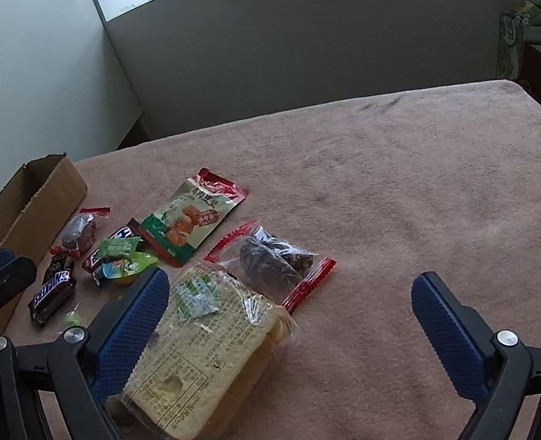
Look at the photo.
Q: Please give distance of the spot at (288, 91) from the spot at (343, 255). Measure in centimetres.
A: 68.8 centimetres
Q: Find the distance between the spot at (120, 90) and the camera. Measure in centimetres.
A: 76.2 centimetres
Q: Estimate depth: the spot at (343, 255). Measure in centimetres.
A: 22.6 centimetres
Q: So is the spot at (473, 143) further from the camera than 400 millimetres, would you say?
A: No
